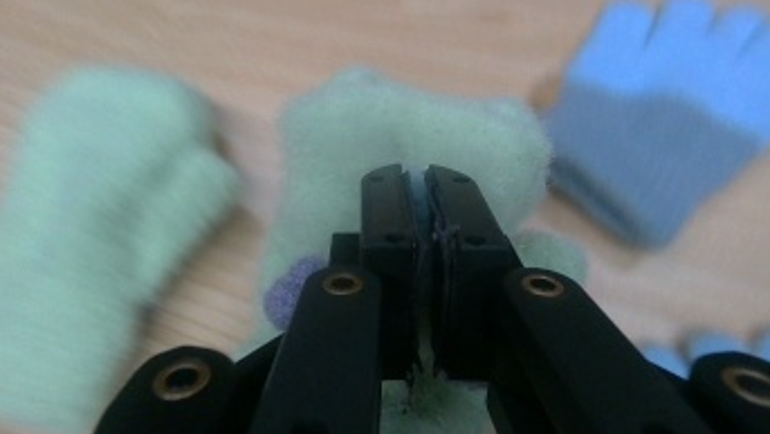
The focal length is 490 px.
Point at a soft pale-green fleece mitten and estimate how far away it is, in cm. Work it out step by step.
Position in the image: (122, 185)
Opposite edges: (3, 419), (170, 78)
Span in pixels = √((170 − 3)² + (419 − 78)²) = 380 px
Actual span ≈ 10.9 cm
Depth = focal length × actual span / span in pixels = 490 × 10.9 / 380 = 14.1 cm
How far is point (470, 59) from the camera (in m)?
0.203
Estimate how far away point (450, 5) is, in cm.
21.9
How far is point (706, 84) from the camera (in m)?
0.179
